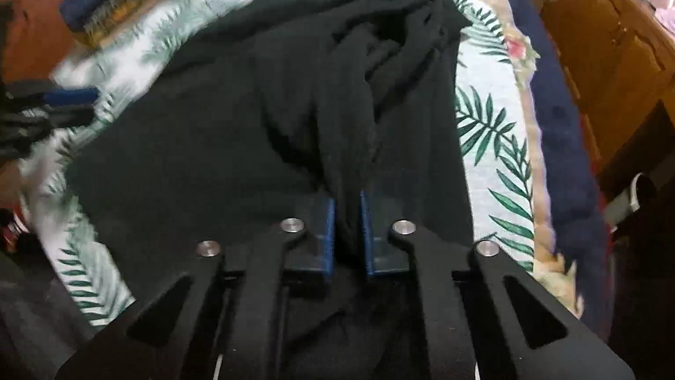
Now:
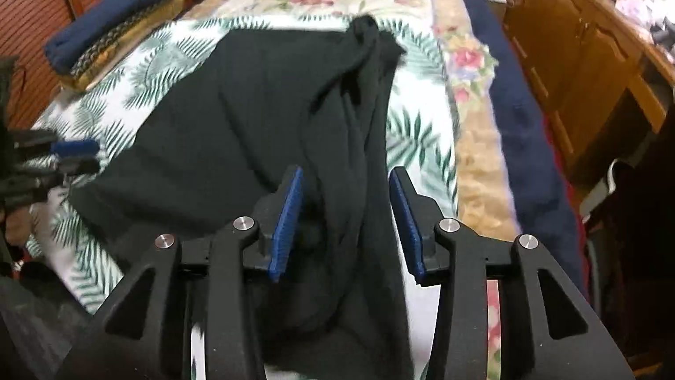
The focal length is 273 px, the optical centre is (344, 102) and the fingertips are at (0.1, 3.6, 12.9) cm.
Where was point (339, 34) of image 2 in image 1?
out of view
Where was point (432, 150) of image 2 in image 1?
[508, 139]
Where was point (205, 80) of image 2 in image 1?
[233, 36]
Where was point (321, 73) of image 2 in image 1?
[372, 37]
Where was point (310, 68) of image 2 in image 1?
[359, 31]
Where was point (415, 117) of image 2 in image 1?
[486, 101]
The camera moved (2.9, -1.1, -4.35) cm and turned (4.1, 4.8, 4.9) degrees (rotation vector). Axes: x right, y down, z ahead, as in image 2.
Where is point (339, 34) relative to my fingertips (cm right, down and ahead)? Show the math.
Same point in image 1: out of view, so can't triangulate
Depth by eye ≈ 32.3 cm
Right of the camera ≈ -0.7 cm
Down from the camera ≈ -8.2 cm
From the fingertips = (right, down, depth) − fingertips = (-0.7, -8.2, 32.3) − (0.1, 3.6, 12.9) = (-0.8, -11.8, 19.4) cm
Would closing now pinch that exact spot? no
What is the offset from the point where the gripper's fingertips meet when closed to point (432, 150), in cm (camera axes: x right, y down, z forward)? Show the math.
Same point in image 1: (508, 139)
Lens distortion: too large to triangulate
Depth by eye ≈ 21.7 cm
Right of the camera ≈ 7.3 cm
Down from the camera ≈ 4.0 cm
From the fingertips = (right, down, depth) − fingertips = (7.3, 4.0, 21.7) − (0.1, 3.6, 12.9) = (7.2, 0.4, 8.8) cm
Would closing now pinch that exact spot? no
